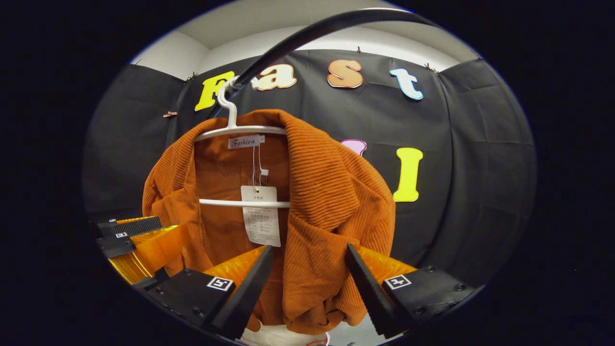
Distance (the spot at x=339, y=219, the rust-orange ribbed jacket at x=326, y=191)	1.3 inches
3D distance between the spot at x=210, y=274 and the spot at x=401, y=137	32.0 inches
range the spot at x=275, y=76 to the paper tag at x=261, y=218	34.1 inches
